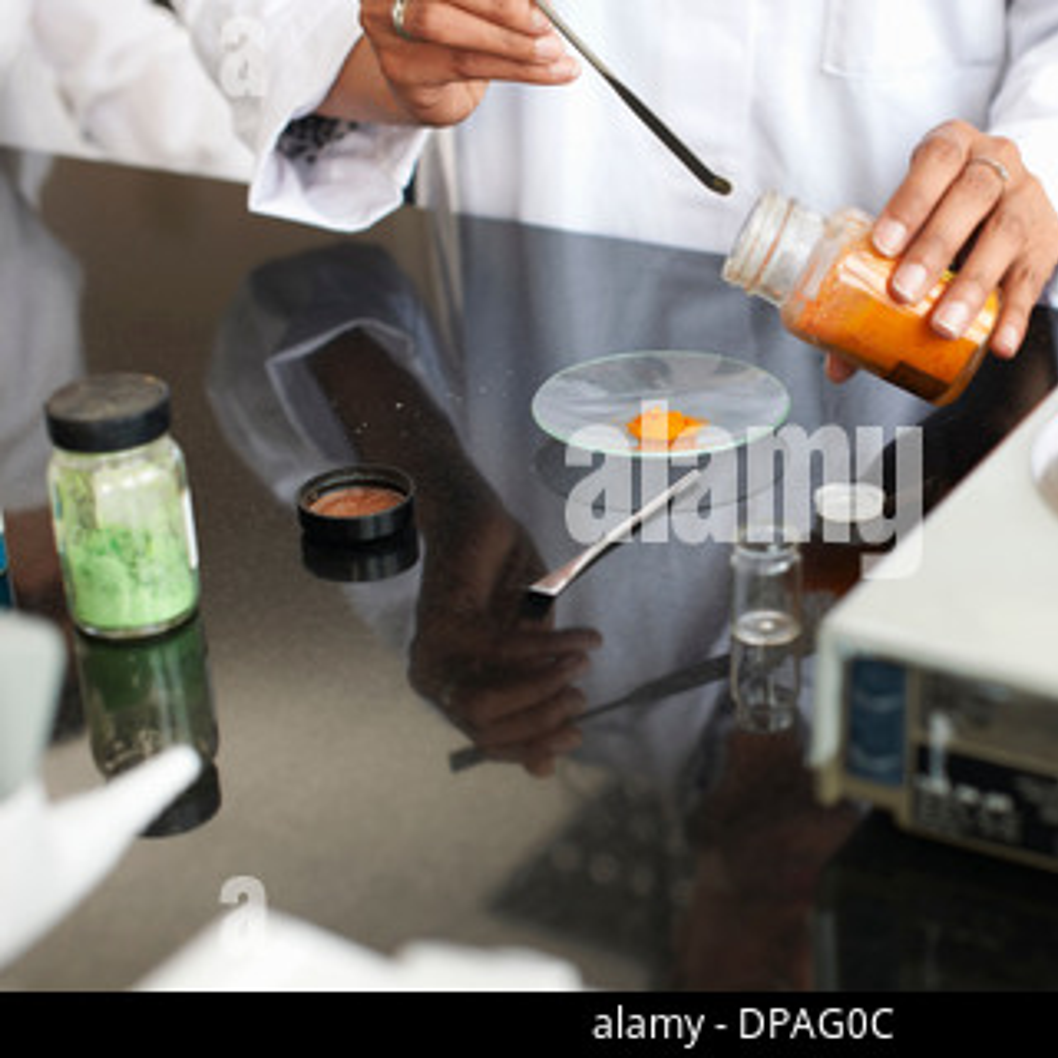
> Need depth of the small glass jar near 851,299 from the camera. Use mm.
Approximately 946 mm
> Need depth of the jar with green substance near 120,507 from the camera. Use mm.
Approximately 843 mm
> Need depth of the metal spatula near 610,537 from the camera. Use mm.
Approximately 936 mm
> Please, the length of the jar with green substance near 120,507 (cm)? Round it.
Approximately 9 cm
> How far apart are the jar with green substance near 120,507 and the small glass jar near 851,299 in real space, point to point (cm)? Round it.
Approximately 28 cm
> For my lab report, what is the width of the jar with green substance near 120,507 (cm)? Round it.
Approximately 5 cm
